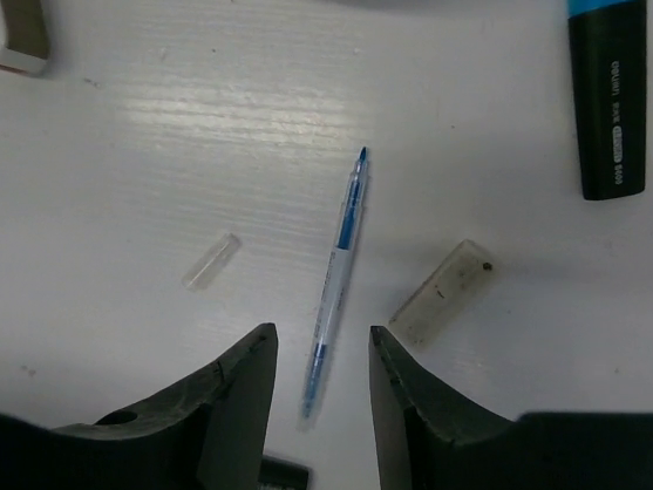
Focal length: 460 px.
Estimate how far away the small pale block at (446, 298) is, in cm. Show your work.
True size ≈ 2.0 cm
Edge pixels: (426, 280), (459, 310)
Size in the image = √((459 - 426)² + (310 - 280)²) = 45 px
Distance = focal length · true size / size in the image = 460 · 2.0 / 45 = 20.4 cm
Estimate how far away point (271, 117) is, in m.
0.206
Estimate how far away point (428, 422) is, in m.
0.072
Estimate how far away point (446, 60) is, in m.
0.193
